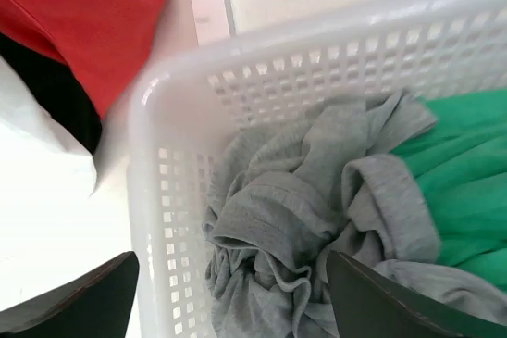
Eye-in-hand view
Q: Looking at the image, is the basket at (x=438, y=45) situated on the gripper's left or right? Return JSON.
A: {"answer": "right"}
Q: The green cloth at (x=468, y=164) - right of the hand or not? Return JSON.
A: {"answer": true}
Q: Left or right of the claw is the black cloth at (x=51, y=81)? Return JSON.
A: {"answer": "left"}
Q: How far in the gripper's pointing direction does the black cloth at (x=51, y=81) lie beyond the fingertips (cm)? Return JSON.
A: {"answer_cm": 17.4}
